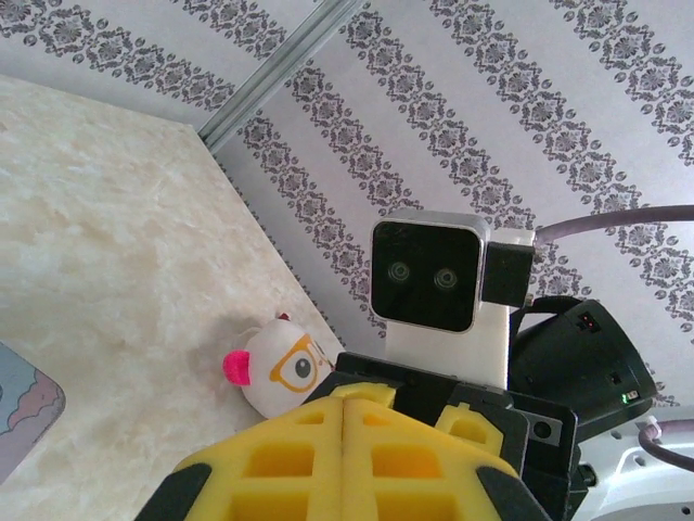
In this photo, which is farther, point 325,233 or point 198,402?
point 325,233

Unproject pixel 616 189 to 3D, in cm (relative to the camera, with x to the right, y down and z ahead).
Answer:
(41.6, -11.2, 63.5)

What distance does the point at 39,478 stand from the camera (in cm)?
27.7

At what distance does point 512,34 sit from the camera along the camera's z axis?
657 mm

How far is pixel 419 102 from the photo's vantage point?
0.72 metres

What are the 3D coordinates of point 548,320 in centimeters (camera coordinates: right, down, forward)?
(11.6, 3.1, 23.6)

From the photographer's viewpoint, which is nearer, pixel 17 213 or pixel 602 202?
pixel 17 213

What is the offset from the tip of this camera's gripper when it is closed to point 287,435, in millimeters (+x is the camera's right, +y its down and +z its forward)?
(-10, -5, -21)

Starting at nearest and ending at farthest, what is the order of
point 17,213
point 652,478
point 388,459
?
point 388,459, point 652,478, point 17,213

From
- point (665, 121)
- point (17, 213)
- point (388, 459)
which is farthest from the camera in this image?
point (665, 121)

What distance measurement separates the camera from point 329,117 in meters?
0.77

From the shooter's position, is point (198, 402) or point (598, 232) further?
point (598, 232)

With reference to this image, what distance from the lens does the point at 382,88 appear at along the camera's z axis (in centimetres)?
73.4

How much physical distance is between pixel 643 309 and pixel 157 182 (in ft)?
2.43

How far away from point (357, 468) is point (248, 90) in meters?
0.83

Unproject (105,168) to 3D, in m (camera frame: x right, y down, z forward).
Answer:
(-0.286, -0.116, 0.517)

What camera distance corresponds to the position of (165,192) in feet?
1.92

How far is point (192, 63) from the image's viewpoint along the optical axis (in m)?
0.66

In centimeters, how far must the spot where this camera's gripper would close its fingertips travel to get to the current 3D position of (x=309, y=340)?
40.1

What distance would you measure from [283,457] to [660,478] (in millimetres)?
311

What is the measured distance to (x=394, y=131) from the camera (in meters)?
0.74

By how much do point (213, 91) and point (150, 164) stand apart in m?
0.23

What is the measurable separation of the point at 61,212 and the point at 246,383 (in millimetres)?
253

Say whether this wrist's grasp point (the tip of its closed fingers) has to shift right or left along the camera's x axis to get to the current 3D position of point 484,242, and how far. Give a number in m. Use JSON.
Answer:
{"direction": "right", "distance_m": 0.049}

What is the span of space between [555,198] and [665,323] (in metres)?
0.25

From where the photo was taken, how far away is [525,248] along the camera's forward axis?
0.463 feet

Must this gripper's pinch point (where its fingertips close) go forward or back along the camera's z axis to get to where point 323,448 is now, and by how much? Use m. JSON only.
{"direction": "back", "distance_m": 0.025}
